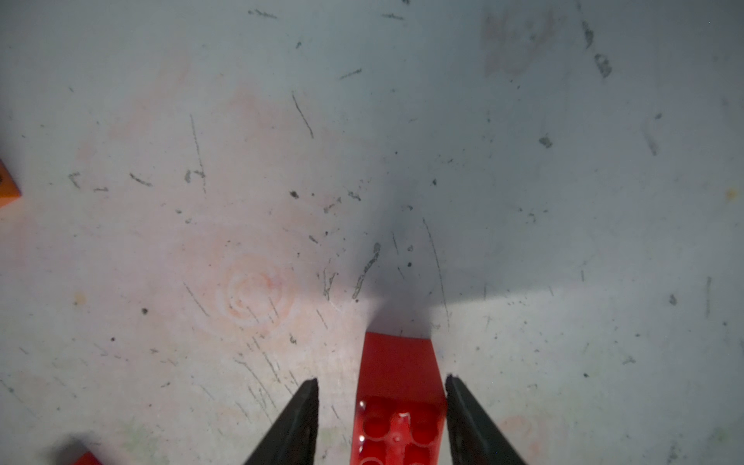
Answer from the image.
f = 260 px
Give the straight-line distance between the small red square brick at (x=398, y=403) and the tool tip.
roughly 1.5 cm
